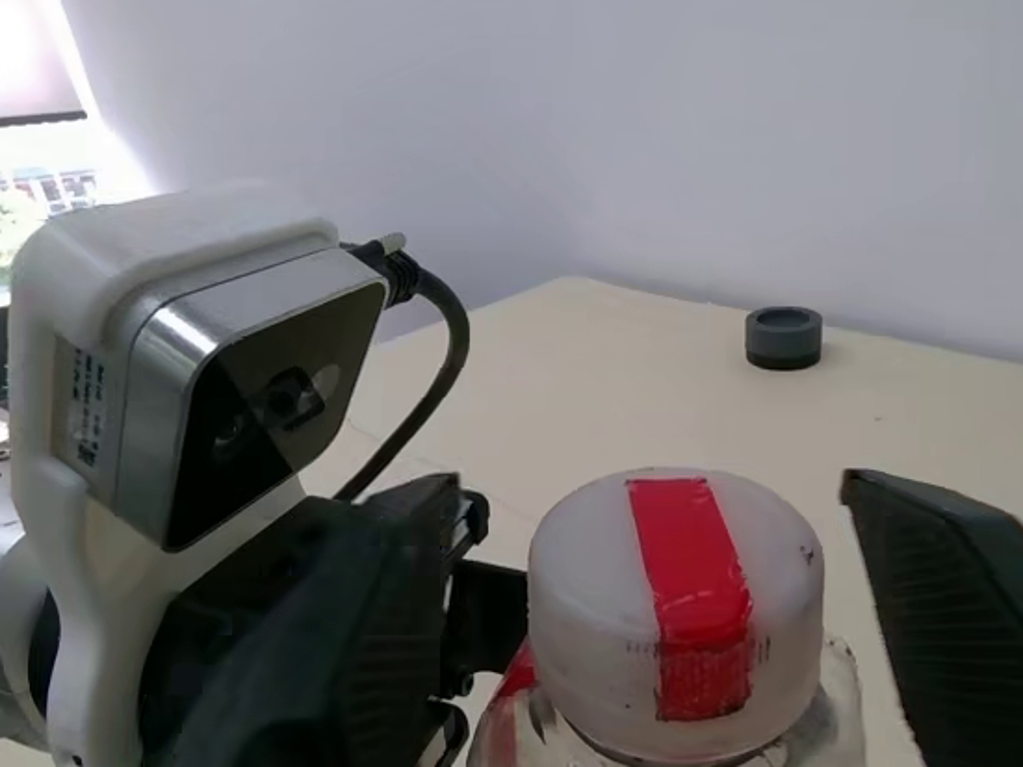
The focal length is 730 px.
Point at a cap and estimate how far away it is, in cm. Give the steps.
Location: (676, 604)
Edge pixels: (530, 619), (821, 619)
Span in the image = 821 - 530 = 291 px
Actual span ≈ 3.5 cm
Distance from the camera = focal length * actual span / span in the image = 730 * 3.5 / 291 = 8.8 cm
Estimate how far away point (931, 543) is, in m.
0.08
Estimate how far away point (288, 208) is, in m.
0.12
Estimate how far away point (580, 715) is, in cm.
8.8
